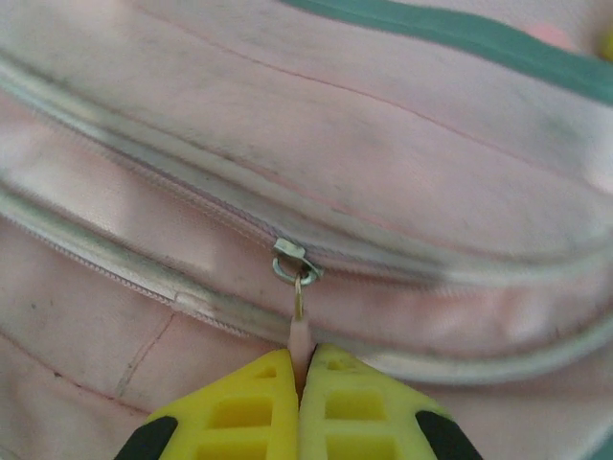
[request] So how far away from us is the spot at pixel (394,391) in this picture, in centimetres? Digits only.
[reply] 6.9
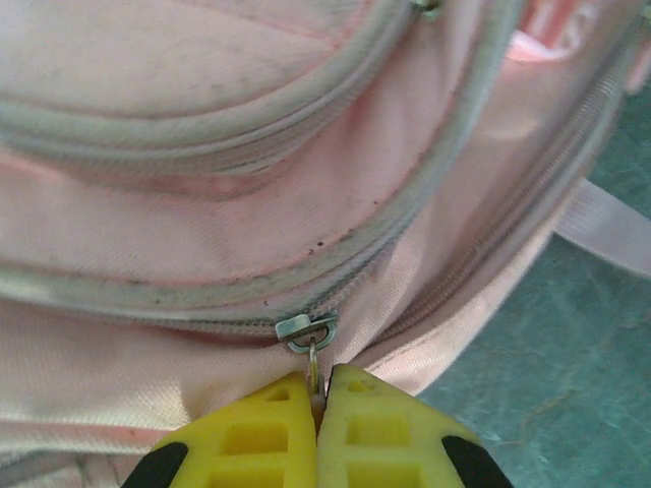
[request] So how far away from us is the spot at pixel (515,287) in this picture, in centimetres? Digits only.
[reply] 16.1
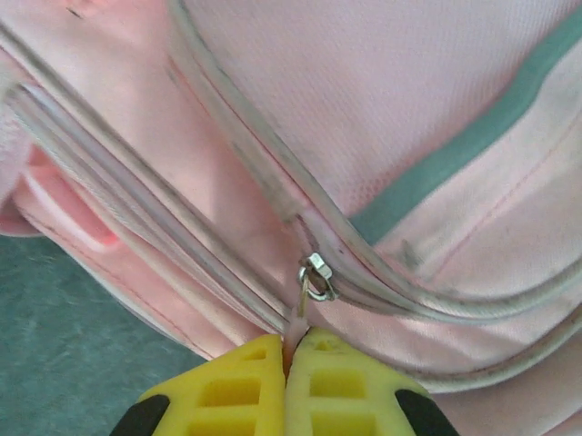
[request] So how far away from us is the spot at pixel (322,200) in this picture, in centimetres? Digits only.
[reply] 9.0
